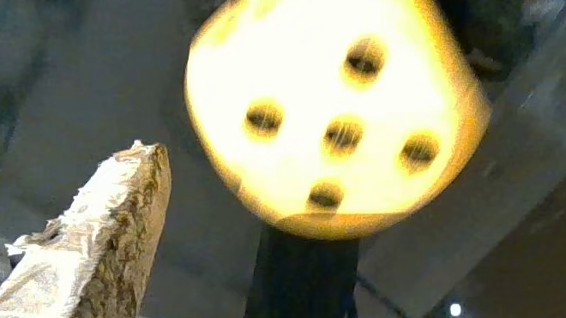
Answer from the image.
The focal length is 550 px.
If I'm looking through this camera, how far away is the surface at (57,121)?
Answer: 173 mm.
What's the depth of the surface at (189,32) in this frame?
Answer: 156 mm.
What is the distance between the camera and the surface at (63,41)?
Answer: 157 mm.
Estimate the camera's range to the surface at (8,130).
Answer: 176 mm.
I need the actual distance from the surface at (8,130) to the surface at (57,121), not the on-screen one.
Answer: 17 mm.
Measure the straight-line distance from the surface at (199,39) to the surface at (171,107).
Answer: 24 mm.
The surface at (63,41) is how far from the surface at (213,237)?
Answer: 76 mm.
What distance separates the surface at (213,237) from the camera?
Answer: 192 mm.
